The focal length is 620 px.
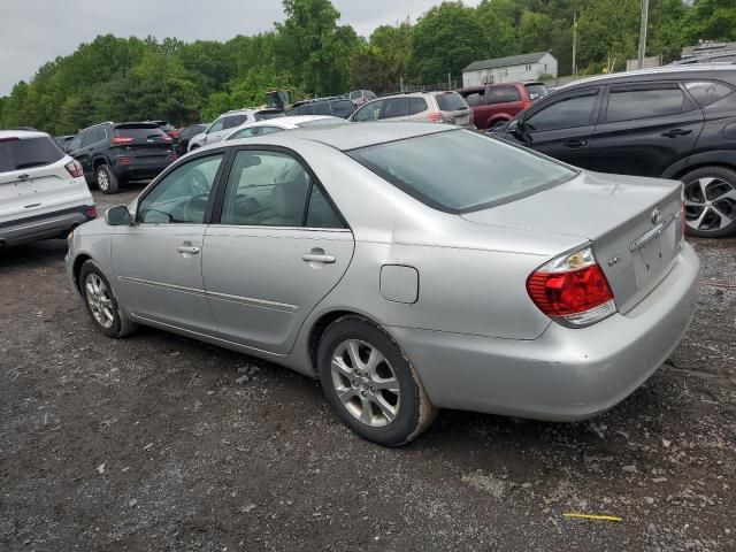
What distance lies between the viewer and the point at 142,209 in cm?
453

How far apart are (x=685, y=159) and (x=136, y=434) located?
5.53 m

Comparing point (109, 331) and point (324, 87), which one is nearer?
point (109, 331)

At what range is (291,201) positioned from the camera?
3.43 metres

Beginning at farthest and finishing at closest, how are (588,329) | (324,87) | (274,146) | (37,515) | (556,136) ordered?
(324,87) > (556,136) > (274,146) > (37,515) > (588,329)

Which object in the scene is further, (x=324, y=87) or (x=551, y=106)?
(x=324, y=87)

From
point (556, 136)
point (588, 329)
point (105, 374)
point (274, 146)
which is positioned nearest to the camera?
point (588, 329)

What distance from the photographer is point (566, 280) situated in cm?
245

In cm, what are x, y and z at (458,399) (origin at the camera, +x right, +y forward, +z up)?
(40, 278, -55)

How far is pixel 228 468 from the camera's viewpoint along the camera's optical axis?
125 inches

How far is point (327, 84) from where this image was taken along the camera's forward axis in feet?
217

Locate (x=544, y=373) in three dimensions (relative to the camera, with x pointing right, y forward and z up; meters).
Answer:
(0.70, 2.47, -0.39)

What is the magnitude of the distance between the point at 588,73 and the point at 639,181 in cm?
7829

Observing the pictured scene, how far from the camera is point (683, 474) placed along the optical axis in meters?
2.74

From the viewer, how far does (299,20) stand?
6412 centimetres

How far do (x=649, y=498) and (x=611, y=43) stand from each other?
83.5 m

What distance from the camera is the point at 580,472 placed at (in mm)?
2836

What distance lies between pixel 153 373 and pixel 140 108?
193 feet

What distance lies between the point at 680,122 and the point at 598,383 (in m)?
4.77

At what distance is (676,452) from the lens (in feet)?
9.49

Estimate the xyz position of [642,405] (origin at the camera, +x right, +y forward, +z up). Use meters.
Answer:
(1.45, 3.30, -0.69)

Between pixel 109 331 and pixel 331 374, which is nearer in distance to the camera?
pixel 331 374

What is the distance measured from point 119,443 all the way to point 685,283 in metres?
3.17
